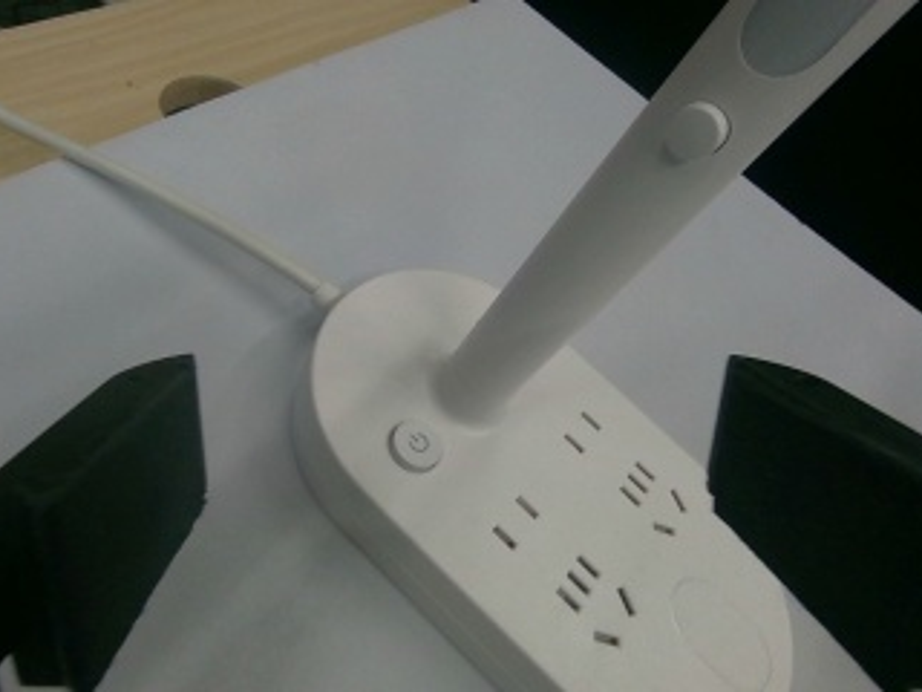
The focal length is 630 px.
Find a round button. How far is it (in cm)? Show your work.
Position in the image: (416, 445)
Edge pixels: (396, 427), (433, 464)
Size in the image = √((433 - 396)² + (464 - 427)²) = 52 px
Actual size ≈ 1.5 cm
Depth = focal length × actual size / size in the image = 630 × 1.5 / 52 = 18.2 cm
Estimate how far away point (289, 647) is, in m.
0.172
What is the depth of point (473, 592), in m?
0.167
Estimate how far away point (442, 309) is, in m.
0.215
